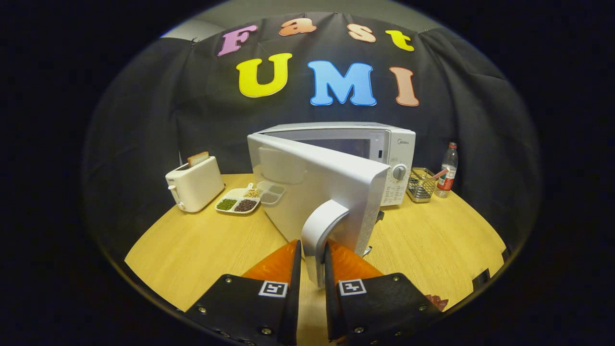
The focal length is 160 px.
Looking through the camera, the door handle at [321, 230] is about 4.5 inches away.
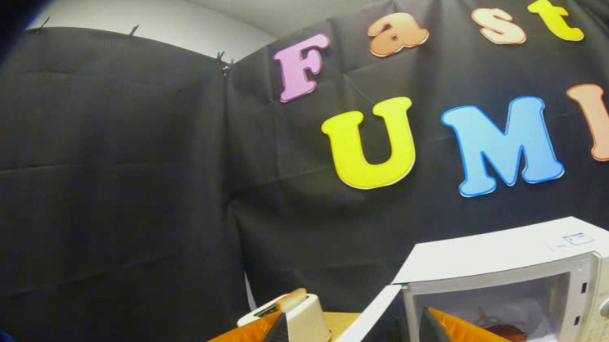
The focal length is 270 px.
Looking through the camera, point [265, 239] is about 37.5 inches away.
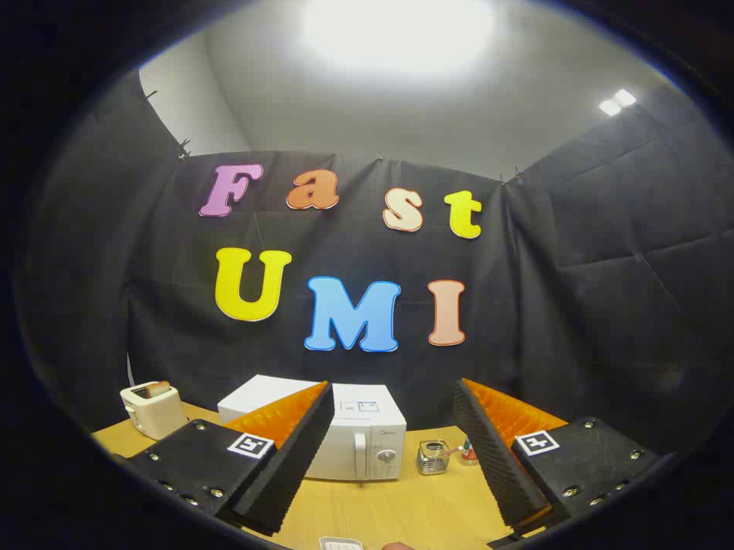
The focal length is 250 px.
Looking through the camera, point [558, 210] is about 27.4 inches away.
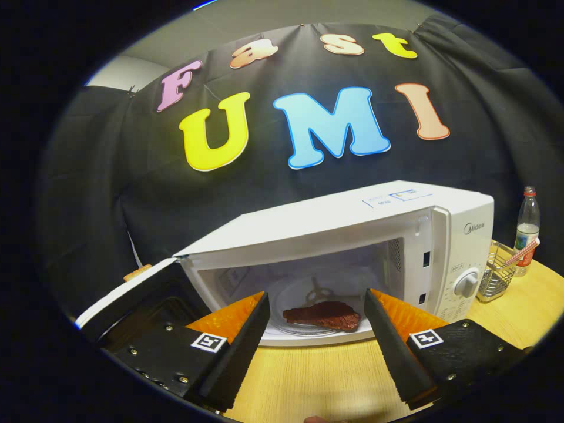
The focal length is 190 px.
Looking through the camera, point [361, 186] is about 22.0 inches away.
